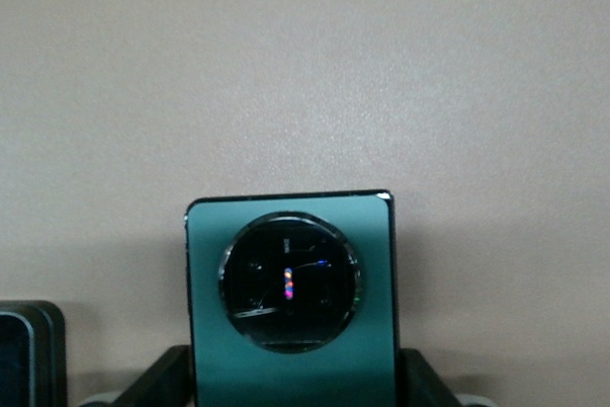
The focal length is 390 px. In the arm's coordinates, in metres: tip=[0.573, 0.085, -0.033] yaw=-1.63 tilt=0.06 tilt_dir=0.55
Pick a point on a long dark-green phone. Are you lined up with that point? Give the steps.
Long dark-green phone: pixel (293, 386)
Spot straight below the gripper: (295, 355)
Offset right in the picture ~ 0.004 m
Offset up in the picture ~ 0.006 m (measured in the arm's xy plane; from this camera angle, the point appears below the landing spot)
Picture right, in the arm's axes = (cos(yaw), sin(yaw)) = (cos(-1.63), sin(-1.63)) = (-0.059, -0.998)
Picture up, in the arm's axes = (-sin(yaw), cos(yaw)) = (0.998, -0.059)
Move = offset right * picture right + offset up * picture up = 0.004 * (-0.059, -0.998) + 0.006 * (0.998, -0.059) = (0.006, -0.004) m
Goal = tip + move = (0.573, 0.085) + (0.006, -0.004) = (0.579, 0.081) m
Length of the move = sqrt(0.006**2 + (-0.004)**2) = 0.007 m
Lined up (within 0.02 m)? 0.007 < 0.02, so yes
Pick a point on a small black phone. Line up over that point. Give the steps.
Small black phone: pixel (23, 359)
Spot straight below the gripper: (295, 355)
Offset right in the picture ~ -0.087 m
Offset up in the picture ~ 0.014 m
Picture right, in the arm's axes = (cos(yaw), sin(yaw)) = (cos(-1.63), sin(-1.63)) = (-0.059, -0.998)
Picture up, in the arm's axes = (-sin(yaw), cos(yaw)) = (0.998, -0.059)
Move = offset right * picture right + offset up * picture up = -0.087 * (-0.059, -0.998) + 0.014 * (0.998, -0.059) = (0.019, 0.086) m
Goal = tip + move = (0.573, 0.085) + (0.019, 0.086) = (0.592, 0.171) m
Length of the move = sqrt(0.019**2 + 0.086**2) = 0.088 m
Lined up before the move (within 0.02 m)? 0.088 >= 0.02, so no
